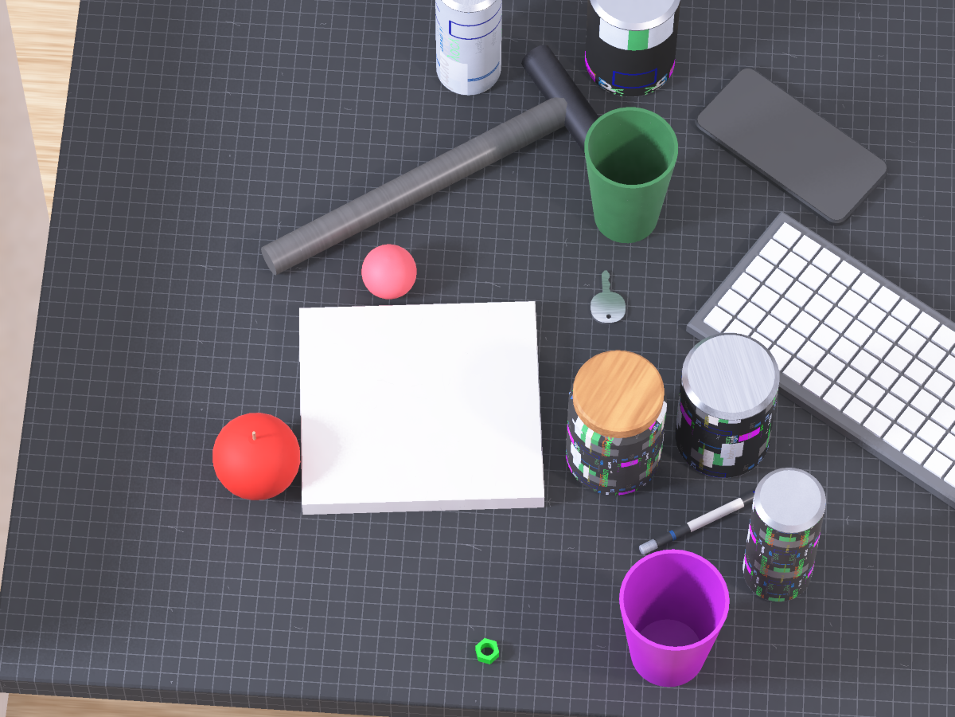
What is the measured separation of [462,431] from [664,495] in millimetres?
164

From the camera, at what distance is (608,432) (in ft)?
9.253

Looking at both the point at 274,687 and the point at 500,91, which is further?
the point at 500,91

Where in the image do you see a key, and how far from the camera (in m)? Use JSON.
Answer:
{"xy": [607, 304], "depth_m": 2.989}

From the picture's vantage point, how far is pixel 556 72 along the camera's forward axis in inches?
120.48

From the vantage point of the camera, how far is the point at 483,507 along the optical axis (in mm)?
2905

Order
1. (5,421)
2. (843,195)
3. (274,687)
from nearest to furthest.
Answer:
(274,687), (843,195), (5,421)

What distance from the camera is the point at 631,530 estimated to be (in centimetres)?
290.2

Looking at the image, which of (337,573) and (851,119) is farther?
(851,119)

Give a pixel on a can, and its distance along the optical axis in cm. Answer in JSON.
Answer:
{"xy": [726, 405], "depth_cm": 282.9}

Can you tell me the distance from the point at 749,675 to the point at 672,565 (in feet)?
0.381

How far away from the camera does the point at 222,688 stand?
284.1 cm

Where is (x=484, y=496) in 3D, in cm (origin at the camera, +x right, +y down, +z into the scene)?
(0.5, 10.6, 289.3)

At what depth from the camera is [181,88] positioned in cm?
308.3

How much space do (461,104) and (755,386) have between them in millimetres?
400

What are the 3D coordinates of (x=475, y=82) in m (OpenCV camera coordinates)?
(-0.002, -0.224, 3.059)

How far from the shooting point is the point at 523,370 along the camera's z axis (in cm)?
294.3

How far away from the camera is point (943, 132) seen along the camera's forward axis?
3.066 m

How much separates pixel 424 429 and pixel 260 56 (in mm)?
377
